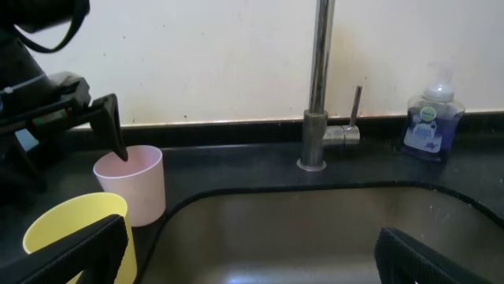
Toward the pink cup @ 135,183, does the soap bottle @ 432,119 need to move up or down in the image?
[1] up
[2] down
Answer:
[2] down
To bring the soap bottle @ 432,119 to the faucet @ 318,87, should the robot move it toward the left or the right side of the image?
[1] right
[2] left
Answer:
[2] left
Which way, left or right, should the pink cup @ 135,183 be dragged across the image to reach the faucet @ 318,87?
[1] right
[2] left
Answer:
[1] right
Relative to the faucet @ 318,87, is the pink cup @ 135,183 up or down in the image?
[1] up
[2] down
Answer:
[2] down
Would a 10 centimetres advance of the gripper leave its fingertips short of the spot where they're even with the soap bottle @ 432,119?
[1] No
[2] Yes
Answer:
[2] Yes
